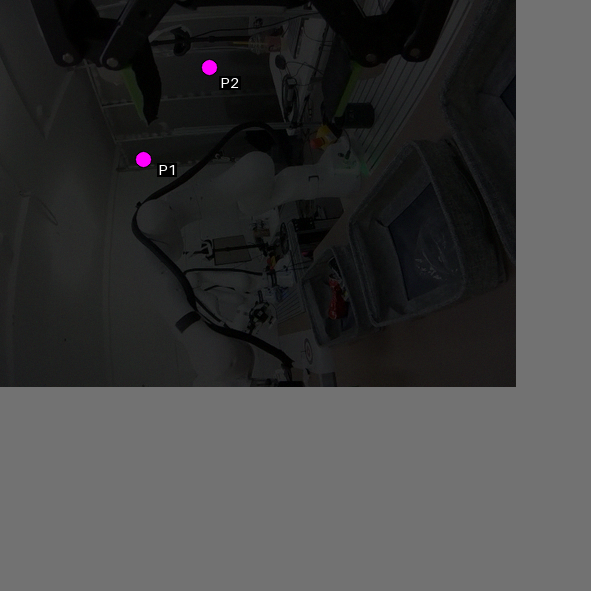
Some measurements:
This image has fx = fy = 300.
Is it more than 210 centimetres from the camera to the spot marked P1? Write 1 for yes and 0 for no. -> 1
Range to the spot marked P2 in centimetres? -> 323 centimetres
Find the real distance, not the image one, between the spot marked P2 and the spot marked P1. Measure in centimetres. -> 190 centimetres
